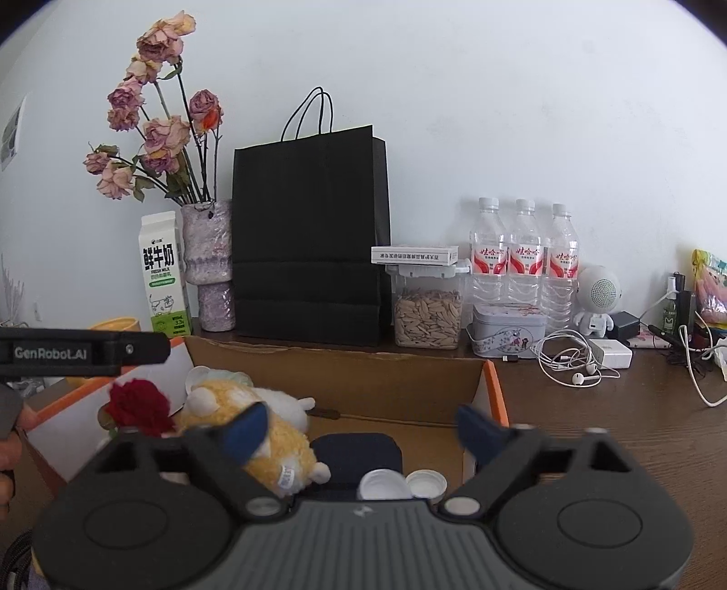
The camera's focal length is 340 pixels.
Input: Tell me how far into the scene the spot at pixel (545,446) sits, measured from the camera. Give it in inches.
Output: Approx. 3.0 inches
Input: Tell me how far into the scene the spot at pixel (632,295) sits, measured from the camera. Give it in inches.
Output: Approx. 19.0 inches
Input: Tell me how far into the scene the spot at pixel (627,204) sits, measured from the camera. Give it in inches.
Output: Approx. 17.3 inches
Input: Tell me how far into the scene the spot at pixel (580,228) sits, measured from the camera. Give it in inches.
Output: Approx. 18.9 inches
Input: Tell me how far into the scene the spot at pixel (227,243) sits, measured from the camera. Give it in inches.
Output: Approx. 21.3 inches
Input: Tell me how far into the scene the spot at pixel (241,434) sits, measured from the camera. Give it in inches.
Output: Approx. 4.1 inches
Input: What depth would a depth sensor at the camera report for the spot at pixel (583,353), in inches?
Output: Approx. 16.0 inches
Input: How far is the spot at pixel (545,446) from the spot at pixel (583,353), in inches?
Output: Approx. 16.5 inches
